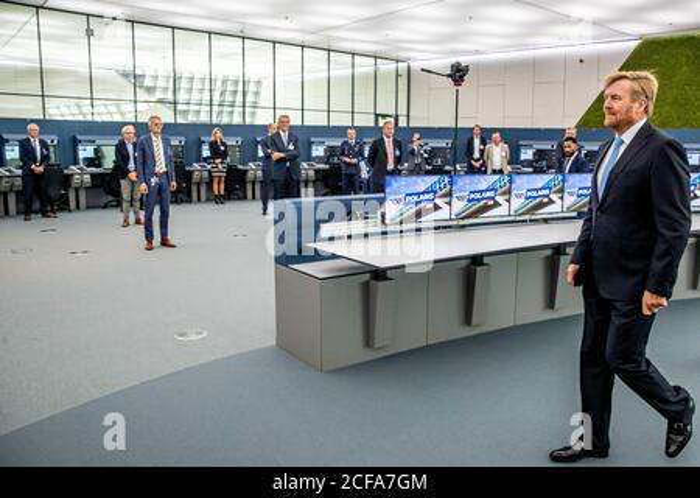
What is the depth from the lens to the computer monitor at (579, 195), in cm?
464.1
